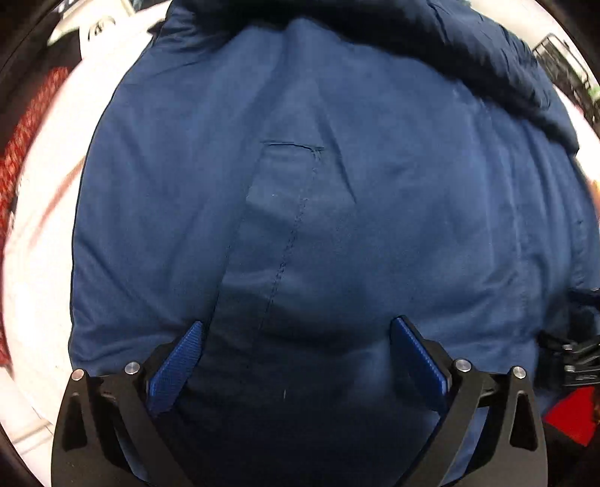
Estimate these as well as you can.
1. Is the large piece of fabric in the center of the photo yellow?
No, the fabric is navy blue.
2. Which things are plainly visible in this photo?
Navy blue garment, gripper fingers, white surface, red patterned fabric
3. How far away from the viewer does the large navy blue garment at x=338, y=210 sit?
116 mm
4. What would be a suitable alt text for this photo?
A navy blue garment lies spread on a white surface in front of the two fingers of a gripper.
